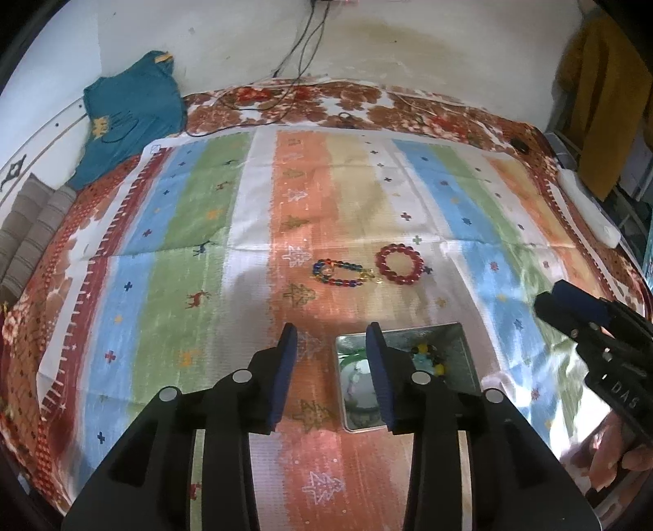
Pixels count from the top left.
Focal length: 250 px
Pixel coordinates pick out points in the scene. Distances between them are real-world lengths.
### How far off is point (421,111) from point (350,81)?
28.7 cm

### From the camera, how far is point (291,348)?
11.0 cm

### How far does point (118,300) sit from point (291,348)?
34.9 cm

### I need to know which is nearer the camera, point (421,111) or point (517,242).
point (517,242)

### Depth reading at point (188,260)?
33.2 cm

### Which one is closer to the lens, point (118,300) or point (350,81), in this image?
point (118,300)

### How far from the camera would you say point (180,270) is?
32.1 cm

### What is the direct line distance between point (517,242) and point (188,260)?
63.0 cm

